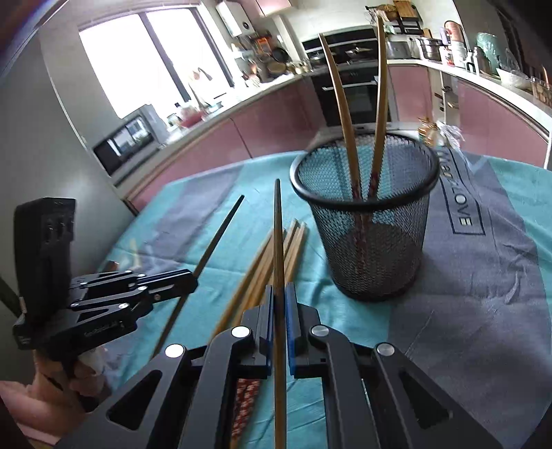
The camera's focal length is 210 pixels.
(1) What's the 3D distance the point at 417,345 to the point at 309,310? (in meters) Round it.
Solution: 0.09m.
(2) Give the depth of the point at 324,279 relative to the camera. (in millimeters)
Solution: 176mm.
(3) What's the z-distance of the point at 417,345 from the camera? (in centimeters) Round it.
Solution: 11cm.
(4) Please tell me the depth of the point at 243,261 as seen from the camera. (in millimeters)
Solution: 228mm.
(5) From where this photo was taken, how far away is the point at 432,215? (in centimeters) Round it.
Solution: 17cm.
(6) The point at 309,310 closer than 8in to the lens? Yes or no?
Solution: Yes.
